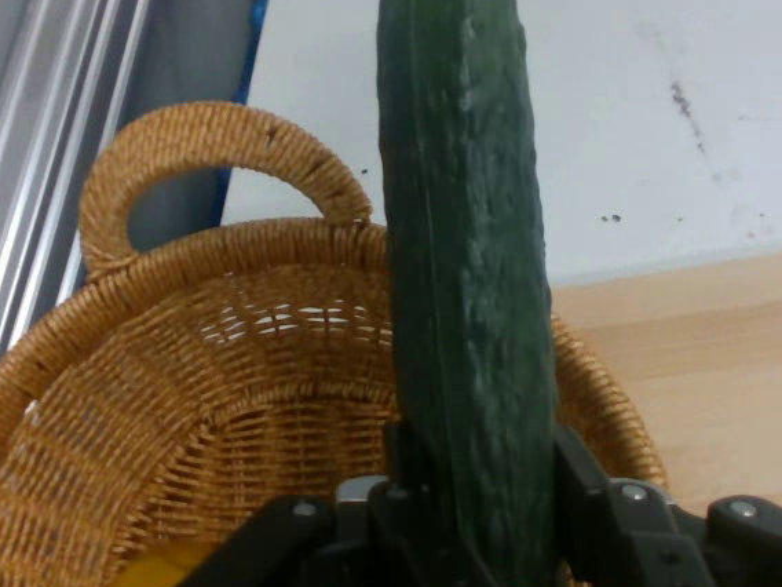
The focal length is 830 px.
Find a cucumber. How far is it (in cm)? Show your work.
Location: (467, 292)
Edge pixels: (391, 296), (548, 285)
Size in the image = √((548 − 391)² + (296 − 285)²) = 157 px
True size ≈ 3.0 cm
Distance = focal length × true size / size in the image = 830 × 3.0 / 157 = 15.9 cm
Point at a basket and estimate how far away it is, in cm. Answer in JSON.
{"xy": [218, 141], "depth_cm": 27.3}
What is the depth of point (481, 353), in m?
0.150
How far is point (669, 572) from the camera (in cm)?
10.5
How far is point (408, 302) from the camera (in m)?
0.160
